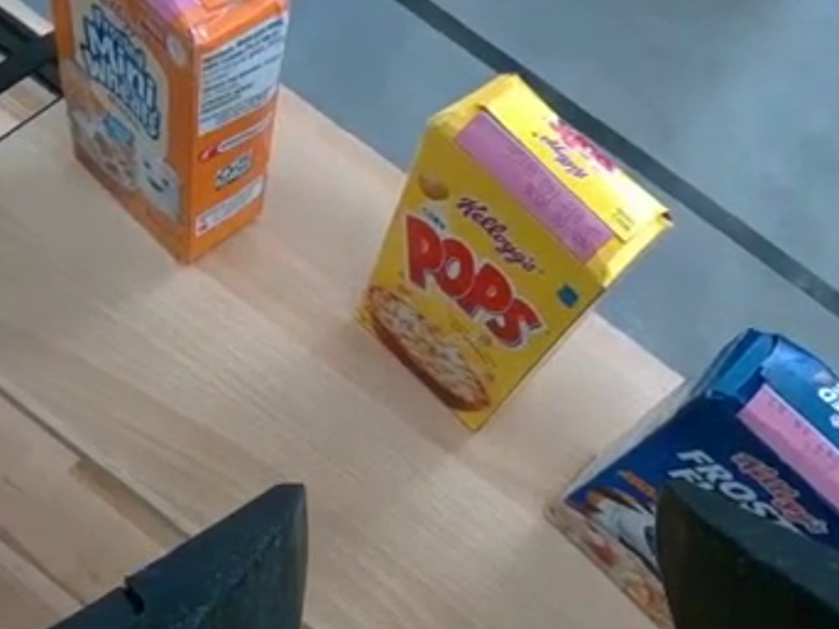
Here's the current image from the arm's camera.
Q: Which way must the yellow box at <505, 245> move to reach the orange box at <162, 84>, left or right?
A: left
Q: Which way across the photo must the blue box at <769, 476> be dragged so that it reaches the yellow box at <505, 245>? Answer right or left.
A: left
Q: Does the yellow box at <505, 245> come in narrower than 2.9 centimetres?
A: No
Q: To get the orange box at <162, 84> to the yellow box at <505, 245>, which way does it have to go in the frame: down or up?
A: down
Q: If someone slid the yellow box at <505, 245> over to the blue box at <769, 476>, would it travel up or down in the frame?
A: down
